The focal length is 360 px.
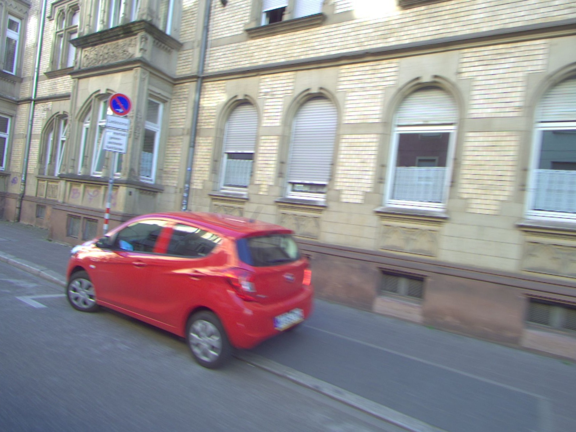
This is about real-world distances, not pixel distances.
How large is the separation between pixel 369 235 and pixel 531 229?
8.27 feet

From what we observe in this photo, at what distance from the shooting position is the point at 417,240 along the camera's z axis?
600 centimetres

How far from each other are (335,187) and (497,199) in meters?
2.80

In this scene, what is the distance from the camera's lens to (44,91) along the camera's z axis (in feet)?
46.0

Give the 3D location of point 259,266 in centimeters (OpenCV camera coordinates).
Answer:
(-29, 50, 371)

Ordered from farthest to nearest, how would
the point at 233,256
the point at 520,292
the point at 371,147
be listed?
the point at 371,147
the point at 520,292
the point at 233,256

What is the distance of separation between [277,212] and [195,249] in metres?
3.27

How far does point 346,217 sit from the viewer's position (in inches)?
264

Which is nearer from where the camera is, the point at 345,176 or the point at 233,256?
the point at 233,256

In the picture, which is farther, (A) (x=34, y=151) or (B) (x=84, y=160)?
(A) (x=34, y=151)

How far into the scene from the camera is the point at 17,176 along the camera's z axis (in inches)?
573

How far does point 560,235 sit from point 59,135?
15325 millimetres

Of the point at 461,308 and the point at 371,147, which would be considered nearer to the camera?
the point at 461,308

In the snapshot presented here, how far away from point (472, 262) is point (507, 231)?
680 mm

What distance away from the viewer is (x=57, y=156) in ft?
44.6

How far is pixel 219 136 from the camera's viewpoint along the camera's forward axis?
881 centimetres

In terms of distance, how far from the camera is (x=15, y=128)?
588 inches

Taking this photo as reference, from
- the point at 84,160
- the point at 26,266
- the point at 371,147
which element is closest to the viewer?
the point at 371,147

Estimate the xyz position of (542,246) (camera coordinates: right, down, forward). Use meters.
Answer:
(3.71, 0.42, 4.97)

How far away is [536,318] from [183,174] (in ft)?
26.1

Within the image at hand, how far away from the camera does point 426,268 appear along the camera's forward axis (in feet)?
18.9

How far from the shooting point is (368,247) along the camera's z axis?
640 cm

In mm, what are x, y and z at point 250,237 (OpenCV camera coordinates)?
(-396, 222, 3807)
